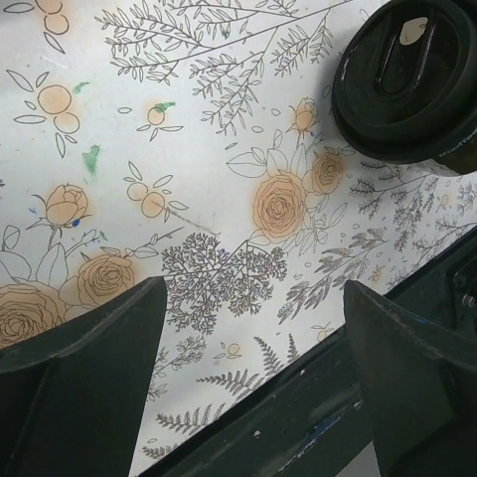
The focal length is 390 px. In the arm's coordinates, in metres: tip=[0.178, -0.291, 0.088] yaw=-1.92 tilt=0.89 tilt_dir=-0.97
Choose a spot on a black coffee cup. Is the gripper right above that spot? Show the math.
Black coffee cup: pixel (421, 98)
Where the gripper would land: (178, 255)
Gap right in the picture ~ 0.108 m
Gap up in the picture ~ 0.080 m
Picture right, in the arm's axes = (cos(yaw), sin(yaw)) = (cos(-1.92), sin(-1.92)) = (-0.342, -0.940)
Picture up, in the arm's axes = (-sin(yaw), cos(yaw)) = (0.940, -0.342)
Move = gap right * picture right + gap up * picture up = 0.108 * (-0.342, -0.940) + 0.080 * (0.940, -0.342) = (0.038, -0.129) m
Target = tip + move = (0.178, -0.291) + (0.038, -0.129) = (0.216, -0.420) m
Length of the move = sqrt(0.038**2 + (-0.129)**2) = 0.134 m
Lined up (within 0.02 m)? 0.134 >= 0.02, so no
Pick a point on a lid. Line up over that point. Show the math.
Lid: pixel (413, 62)
Where the gripper would land: (178, 255)
Gap right in the picture ~ 0.111 m
Gap up in the picture ~ 0.100 m
Picture right, in the arm's axes = (cos(yaw), sin(yaw)) = (cos(-1.92), sin(-1.92)) = (-0.342, -0.940)
Picture up, in the arm's axes = (-sin(yaw), cos(yaw)) = (0.940, -0.342)
Move = gap right * picture right + gap up * picture up = 0.111 * (-0.342, -0.940) + 0.100 * (0.940, -0.342) = (0.056, -0.139) m
Target = tip + move = (0.178, -0.291) + (0.056, -0.139) = (0.234, -0.430) m
Length of the move = sqrt(0.056**2 + (-0.139)**2) = 0.150 m
Lined up already (within 0.02 m)? 0.150 >= 0.02, so no
